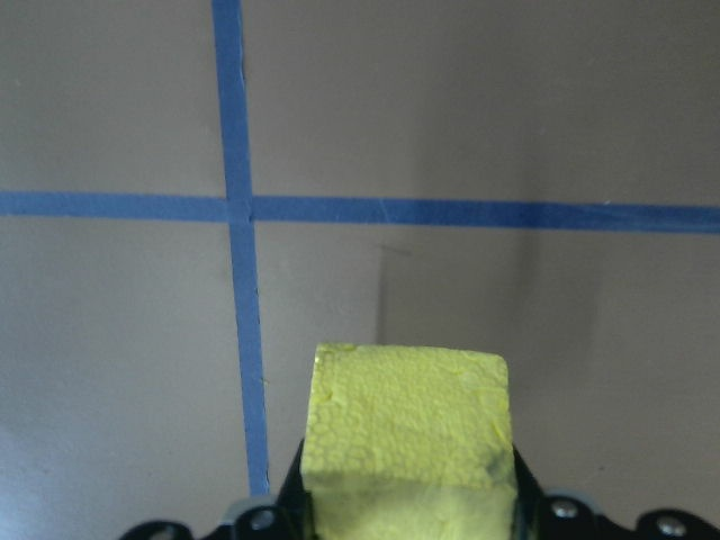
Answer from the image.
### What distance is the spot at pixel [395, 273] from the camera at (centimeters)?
About 19.4cm

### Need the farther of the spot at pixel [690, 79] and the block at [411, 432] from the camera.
The spot at pixel [690, 79]

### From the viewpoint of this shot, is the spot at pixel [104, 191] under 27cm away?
Yes

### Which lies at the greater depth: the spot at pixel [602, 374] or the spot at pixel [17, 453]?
The spot at pixel [17, 453]

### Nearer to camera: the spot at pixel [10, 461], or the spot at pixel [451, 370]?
The spot at pixel [451, 370]

